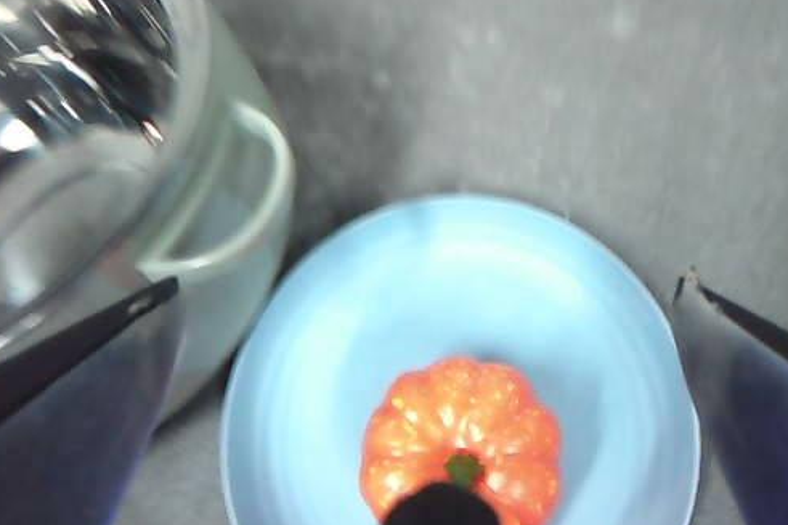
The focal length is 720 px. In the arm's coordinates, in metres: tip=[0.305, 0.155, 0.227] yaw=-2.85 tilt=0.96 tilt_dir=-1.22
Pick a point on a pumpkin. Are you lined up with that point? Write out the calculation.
Pumpkin: at (461, 419)
Where the gripper would land if lowered straight down: (459, 465)
Error right in the picture ≈ 0.001 m
Error up in the picture ≈ 0.016 m
Picture right, in the arm's axes = (cos(yaw), sin(yaw)) = (cos(-2.85), sin(-2.85)) = (-0.958, -0.287)
Picture up, in the arm's axes = (-sin(yaw), cos(yaw)) = (0.287, -0.958)
Move = error right × picture right + error up × picture up = 0.001 × (-0.958, -0.287) + 0.016 × (0.287, -0.958) = (0.004, -0.016) m
Goal = tip + move = (0.305, 0.155) + (0.004, -0.016) = (0.309, 0.139) m
Length of the move = √(0.004² + (-0.016)²) = 0.016 m
Lined up (within 0.02 m)? 0.016 < 0.02, so yes
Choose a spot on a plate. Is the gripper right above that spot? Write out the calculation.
Plate: at (426, 280)
Where the gripper would land if lowered straight down: (459, 465)
Error right in the picture ≈ -0.017 m
Error up in the picture ≈ 0.096 m
Picture right, in the arm's axes = (cos(yaw), sin(yaw)) = (cos(-2.85), sin(-2.85)) = (-0.958, -0.287)
Picture up, in the arm's axes = (-sin(yaw), cos(yaw)) = (0.287, -0.958)
Move = error right × picture right + error up × picture up = -0.017 × (-0.958, -0.287) + 0.096 × (0.287, -0.958) = (0.044, -0.087) m
Goal = tip + move = (0.305, 0.155) + (0.044, -0.087) = (0.349, 0.068) m
Length of the move = √(0.044² + (-0.087)²) = 0.097 m
Lined up (within 0.02 m)? 0.097 ≥ 0.02, so no
